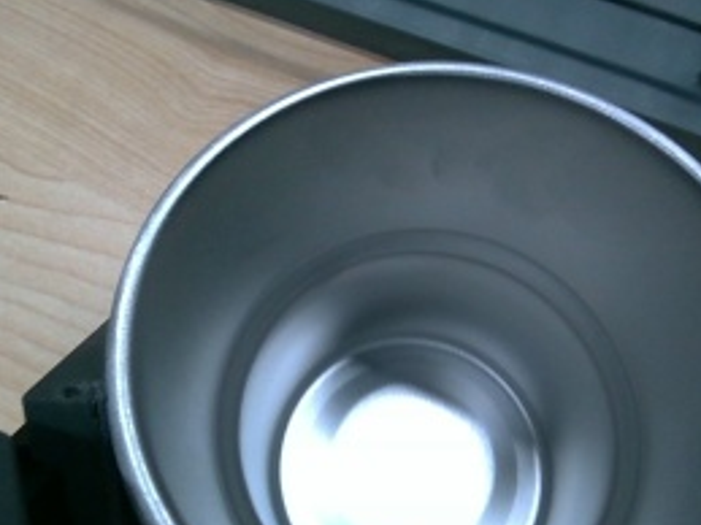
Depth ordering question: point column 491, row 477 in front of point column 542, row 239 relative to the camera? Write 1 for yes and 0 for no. 0
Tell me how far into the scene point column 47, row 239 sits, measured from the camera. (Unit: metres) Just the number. 0.172
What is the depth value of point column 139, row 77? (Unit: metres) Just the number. 0.201
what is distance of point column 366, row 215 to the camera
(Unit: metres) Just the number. 0.090
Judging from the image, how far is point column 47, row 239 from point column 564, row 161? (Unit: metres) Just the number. 0.148
